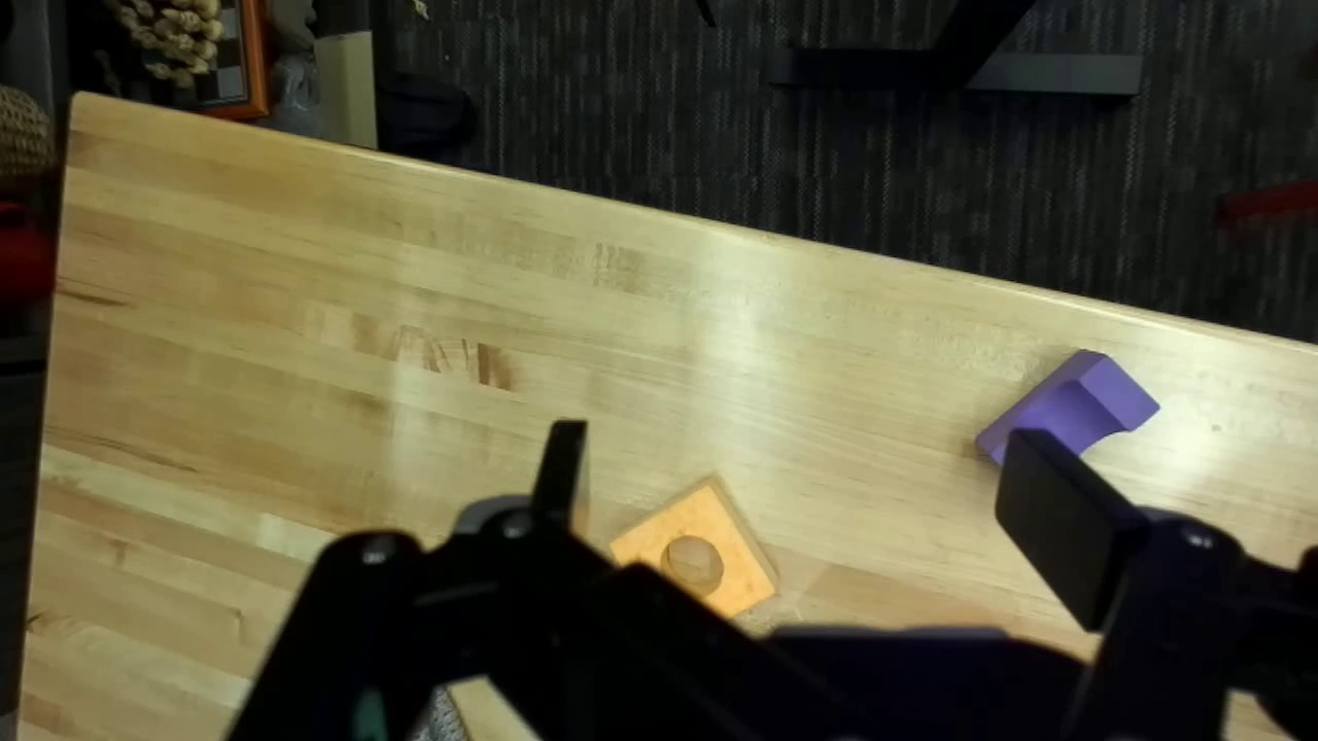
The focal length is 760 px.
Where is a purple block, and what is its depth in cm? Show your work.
Pixel: (1086, 404)
Opposite edges: (1036, 387), (1086, 447)
Size in the image = sqrt((1086 - 1036)^2 + (447 - 387)^2) = 78 px
Actual size: about 3.9 cm
Depth = focal length * actual size / size in the image = 760 * 3.9 / 78 = 38.0 cm
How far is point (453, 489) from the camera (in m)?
0.512
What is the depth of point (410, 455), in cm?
51.8
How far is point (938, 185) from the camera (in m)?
1.275
